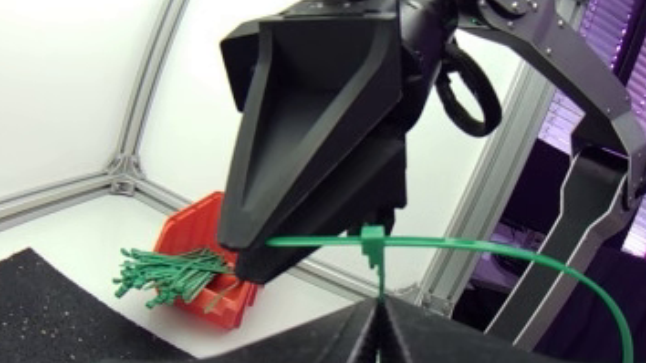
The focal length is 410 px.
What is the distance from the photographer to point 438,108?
0.74 metres

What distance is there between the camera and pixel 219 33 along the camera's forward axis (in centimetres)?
79.7

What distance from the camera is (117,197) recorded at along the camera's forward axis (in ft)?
2.67

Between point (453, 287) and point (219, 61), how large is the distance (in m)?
0.65

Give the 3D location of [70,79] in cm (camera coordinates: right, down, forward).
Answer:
(-45.4, -18.1, 62.3)

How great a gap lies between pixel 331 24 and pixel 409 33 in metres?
0.06

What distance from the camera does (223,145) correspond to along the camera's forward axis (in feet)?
2.72

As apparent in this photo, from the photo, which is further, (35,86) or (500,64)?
(500,64)

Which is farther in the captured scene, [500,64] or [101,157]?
[101,157]

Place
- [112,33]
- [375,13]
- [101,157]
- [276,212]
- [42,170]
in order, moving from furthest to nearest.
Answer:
[101,157] > [112,33] > [42,170] > [375,13] > [276,212]

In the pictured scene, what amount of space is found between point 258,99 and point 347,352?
0.289 feet

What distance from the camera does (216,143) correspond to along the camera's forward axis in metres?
0.83

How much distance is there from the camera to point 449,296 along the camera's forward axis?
749 millimetres

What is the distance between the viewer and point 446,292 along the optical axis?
0.75m

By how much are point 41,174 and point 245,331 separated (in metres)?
0.47

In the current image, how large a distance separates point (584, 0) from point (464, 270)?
1.883 feet

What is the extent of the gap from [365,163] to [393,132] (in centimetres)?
2.2

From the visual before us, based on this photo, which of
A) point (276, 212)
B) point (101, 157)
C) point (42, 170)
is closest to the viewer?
point (276, 212)

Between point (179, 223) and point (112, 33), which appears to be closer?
point (179, 223)

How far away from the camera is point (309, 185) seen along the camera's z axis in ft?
0.36

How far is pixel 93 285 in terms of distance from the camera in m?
0.52

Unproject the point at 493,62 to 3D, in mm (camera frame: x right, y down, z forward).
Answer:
(314, -227, 708)

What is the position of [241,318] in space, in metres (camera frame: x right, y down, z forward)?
(-0.122, 0.197, 0.573)
